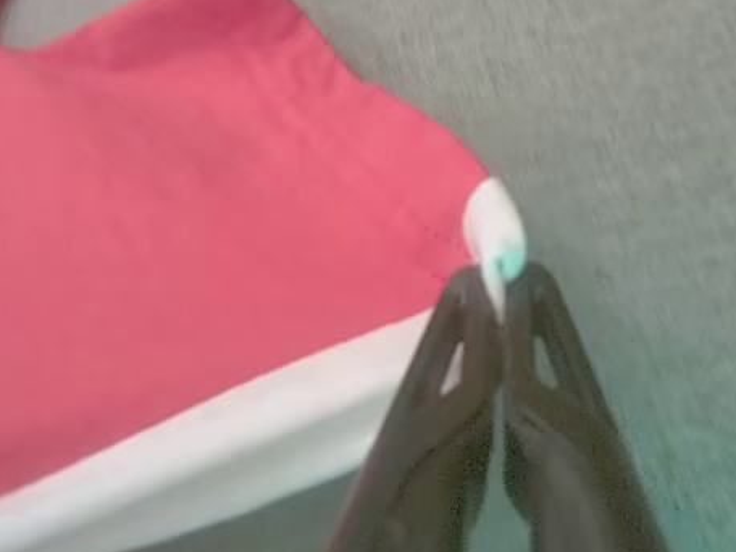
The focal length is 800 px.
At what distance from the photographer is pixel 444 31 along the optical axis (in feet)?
0.621

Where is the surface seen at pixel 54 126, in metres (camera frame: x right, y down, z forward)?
(-0.076, -0.037, 0.205)

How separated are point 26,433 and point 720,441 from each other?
0.129 m

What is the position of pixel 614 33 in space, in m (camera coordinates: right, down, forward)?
(0.056, -0.056, 0.173)

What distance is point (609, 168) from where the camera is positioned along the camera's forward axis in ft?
0.525

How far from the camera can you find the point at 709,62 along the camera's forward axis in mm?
162

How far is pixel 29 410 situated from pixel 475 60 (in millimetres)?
119

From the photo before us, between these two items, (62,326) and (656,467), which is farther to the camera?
(62,326)

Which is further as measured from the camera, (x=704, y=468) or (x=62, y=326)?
(x=62, y=326)

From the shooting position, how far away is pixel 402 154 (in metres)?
0.165

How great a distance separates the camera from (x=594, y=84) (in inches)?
6.65

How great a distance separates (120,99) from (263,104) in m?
0.040

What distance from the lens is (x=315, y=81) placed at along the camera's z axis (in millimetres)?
185

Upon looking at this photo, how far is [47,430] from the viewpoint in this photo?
0.161 m

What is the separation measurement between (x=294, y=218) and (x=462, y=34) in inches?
2.44

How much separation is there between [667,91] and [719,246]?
0.038m

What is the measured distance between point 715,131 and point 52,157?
0.502ft

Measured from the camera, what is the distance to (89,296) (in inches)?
6.98

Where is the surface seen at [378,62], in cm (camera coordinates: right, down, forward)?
(0.3, -5.2, 19.2)

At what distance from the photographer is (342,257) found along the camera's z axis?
160 mm
